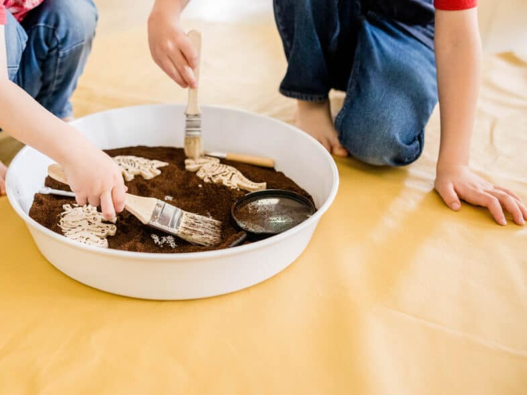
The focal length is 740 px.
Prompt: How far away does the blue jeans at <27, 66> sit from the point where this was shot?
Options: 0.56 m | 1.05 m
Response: 1.05 m

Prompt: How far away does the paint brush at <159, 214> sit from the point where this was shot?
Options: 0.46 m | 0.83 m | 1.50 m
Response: 0.83 m

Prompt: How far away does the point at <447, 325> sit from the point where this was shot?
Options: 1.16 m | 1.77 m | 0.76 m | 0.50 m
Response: 0.76 m

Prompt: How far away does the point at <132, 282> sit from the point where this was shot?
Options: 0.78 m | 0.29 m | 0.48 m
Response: 0.78 m

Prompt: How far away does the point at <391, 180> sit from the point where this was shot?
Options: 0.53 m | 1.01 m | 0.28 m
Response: 1.01 m

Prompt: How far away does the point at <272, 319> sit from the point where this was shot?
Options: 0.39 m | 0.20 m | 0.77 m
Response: 0.77 m

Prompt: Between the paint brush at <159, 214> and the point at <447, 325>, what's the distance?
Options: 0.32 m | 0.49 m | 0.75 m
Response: 0.32 m

